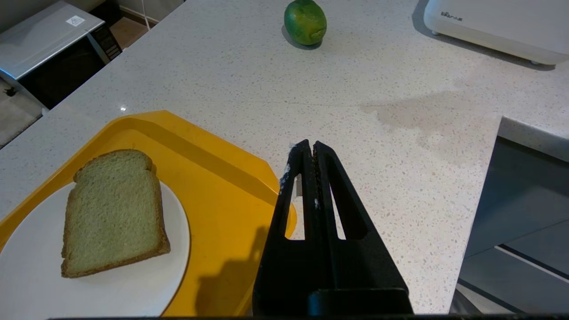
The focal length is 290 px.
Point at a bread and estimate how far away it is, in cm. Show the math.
Position in the image: (113, 211)
Opposite edges: (65, 218), (162, 203)
Apparent size = √((162 - 65)² + (218 - 203)²) = 98 px
Actual size ≈ 11.2 cm
Distance = focal length × actual size / apparent size = 290 × 11.2 / 98 = 33.1 cm
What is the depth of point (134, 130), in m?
0.415
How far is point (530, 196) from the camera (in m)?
0.538
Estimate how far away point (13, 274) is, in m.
0.305
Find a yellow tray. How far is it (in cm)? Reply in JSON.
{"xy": [213, 178], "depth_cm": 37.7}
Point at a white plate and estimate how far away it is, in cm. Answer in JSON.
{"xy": [26, 276], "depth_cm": 30.6}
